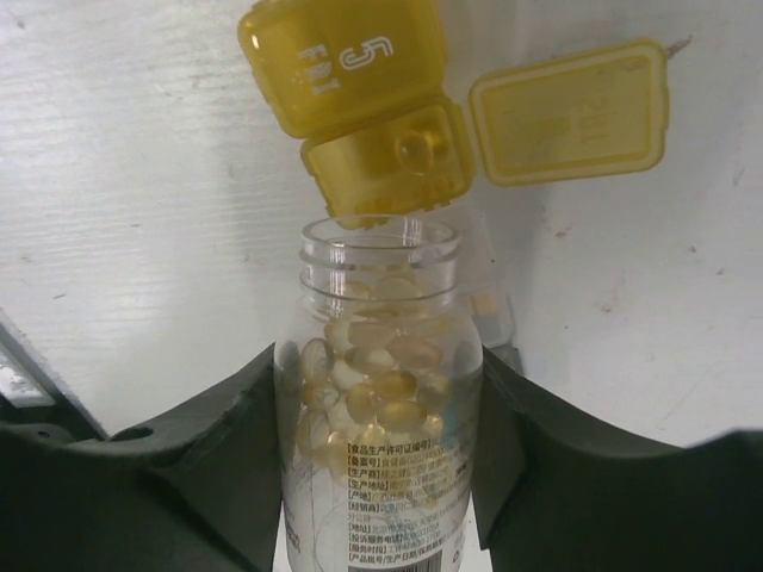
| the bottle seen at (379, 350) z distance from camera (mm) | 94 |
